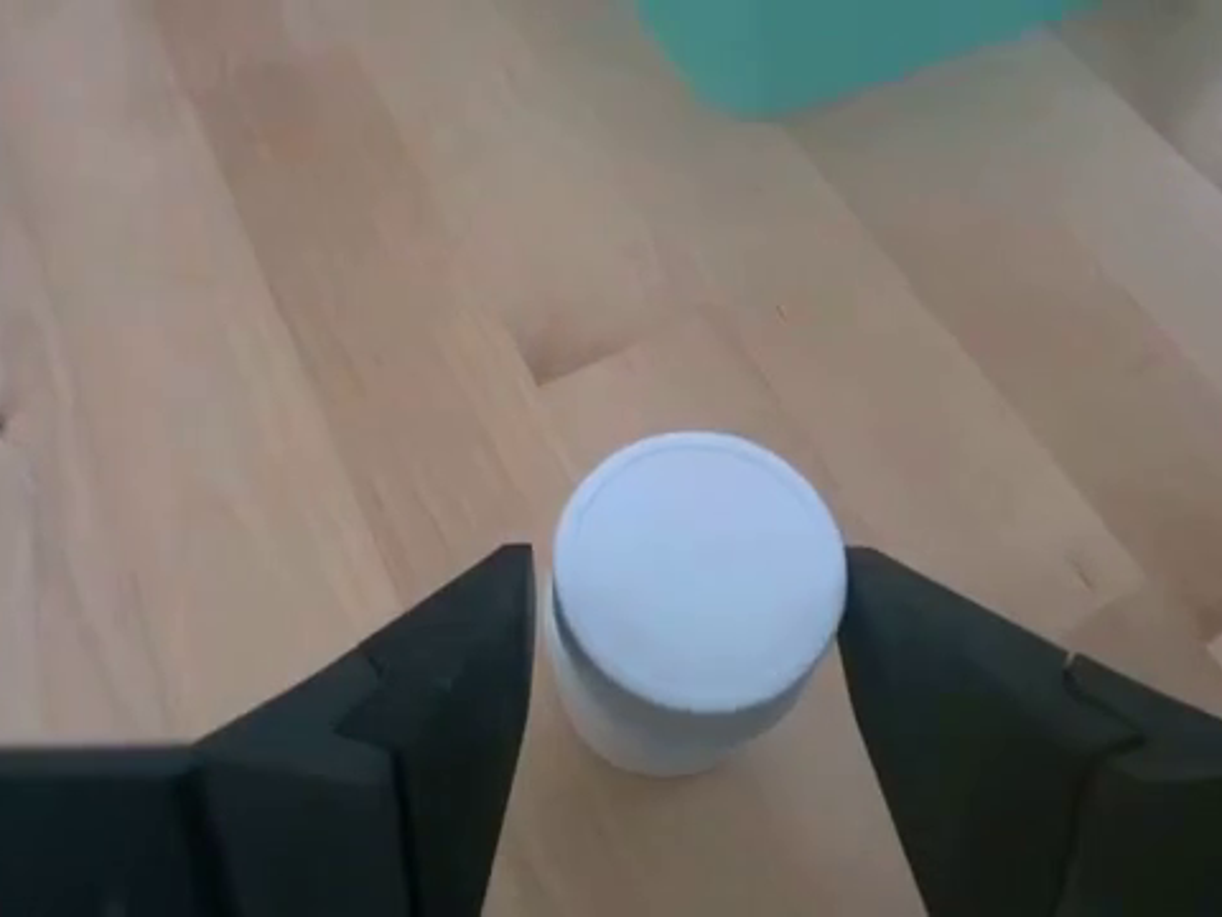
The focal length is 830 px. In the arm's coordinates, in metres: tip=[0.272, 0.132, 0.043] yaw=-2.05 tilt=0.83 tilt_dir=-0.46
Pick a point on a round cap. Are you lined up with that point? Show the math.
Round cap: pixel (701, 546)
Going straight down, the gripper lands at: (692, 601)
Error right in the image ~ 0.000 m
Error up in the image ~ 0.004 m
Image right, in the arm's axes = (cos(yaw), sin(yaw)) = (cos(-2.05), sin(-2.05)) = (-0.461, -0.887)
Image up, in the arm's axes = (-sin(yaw), cos(yaw)) = (0.887, -0.461)
Move = error right * image right + error up * image up = 0.000 * (-0.461, -0.887) + 0.004 * (0.887, -0.461) = (0.004, -0.002) m
New position = tip + move = (0.272, 0.132) + (0.004, -0.002) = (0.276, 0.130) m
Distance to move = sqrt(0.004**2 + (-0.002)**2) = 0.004 m
Lined up (within 0.02 m)? 0.004 < 0.02, so yes
